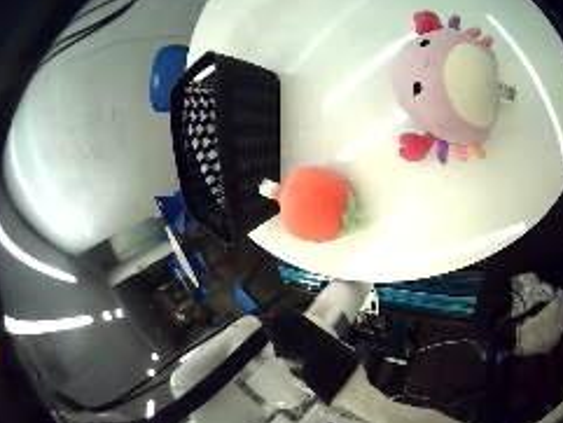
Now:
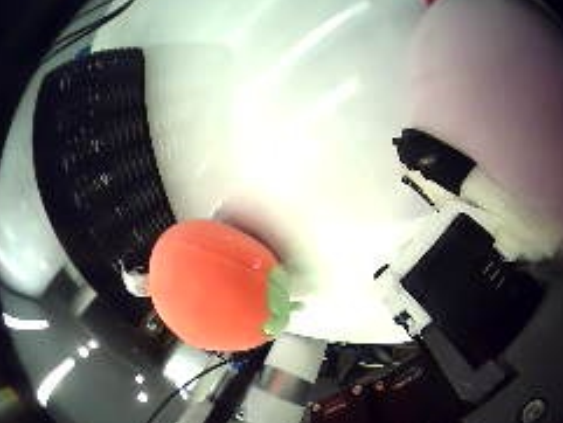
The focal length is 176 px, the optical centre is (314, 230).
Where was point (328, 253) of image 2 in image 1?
[378, 189]
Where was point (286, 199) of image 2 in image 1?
[360, 160]
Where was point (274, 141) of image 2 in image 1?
[359, 134]
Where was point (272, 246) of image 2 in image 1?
[347, 189]
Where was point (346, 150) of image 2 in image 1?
[388, 138]
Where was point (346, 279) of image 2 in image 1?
[387, 207]
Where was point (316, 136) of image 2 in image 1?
[376, 132]
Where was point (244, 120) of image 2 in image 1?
[346, 124]
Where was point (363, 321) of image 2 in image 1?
[395, 248]
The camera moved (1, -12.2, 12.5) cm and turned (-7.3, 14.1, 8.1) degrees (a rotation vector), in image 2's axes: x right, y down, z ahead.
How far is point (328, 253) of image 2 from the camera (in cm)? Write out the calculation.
In image 1: (378, 189)
Lens distortion: small
Without the rotation = (378, 189) rotated by (7.3, -14.1, -8.1) degrees = (326, 162)
Shift in y = 162 − 253 = -91 px
Pixels from centre = 162 − 230 = -68 px
Depth = (focal length × move down − pixels from centre × move ahead) / shift = (176 × (-12.2) − (-68) × 12.5) / (-91) = (-2147.2 − (-850)) / (-91) = -1297.2 / (-91) = 14.3 cm
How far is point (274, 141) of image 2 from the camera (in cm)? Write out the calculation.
In image 1: (359, 134)
Lens distortion: too large to triangulate
Estimated depth ≈ 9.8 cm
